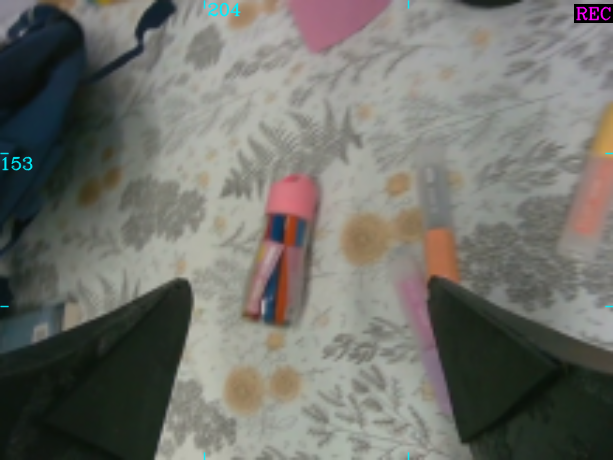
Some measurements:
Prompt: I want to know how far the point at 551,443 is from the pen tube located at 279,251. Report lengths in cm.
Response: Just about 27.8 cm.

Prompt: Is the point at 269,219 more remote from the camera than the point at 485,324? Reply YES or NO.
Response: YES

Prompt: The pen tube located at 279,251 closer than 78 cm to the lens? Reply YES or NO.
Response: YES

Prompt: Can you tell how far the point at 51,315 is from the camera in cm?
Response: Its depth is about 46.9 cm.

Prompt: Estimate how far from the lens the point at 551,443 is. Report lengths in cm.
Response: 7.2 cm.

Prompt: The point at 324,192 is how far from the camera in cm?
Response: The point at 324,192 sits about 38.3 cm away.

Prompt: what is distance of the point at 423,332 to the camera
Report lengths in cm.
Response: 30.3 cm or so.

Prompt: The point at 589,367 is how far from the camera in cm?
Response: It's about 6.6 cm away.

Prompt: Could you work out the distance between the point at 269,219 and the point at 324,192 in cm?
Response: Close to 6.1 cm.

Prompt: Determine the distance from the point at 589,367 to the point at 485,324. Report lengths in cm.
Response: Looks like 3.2 cm.

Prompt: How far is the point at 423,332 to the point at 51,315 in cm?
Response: approx 41.2 cm

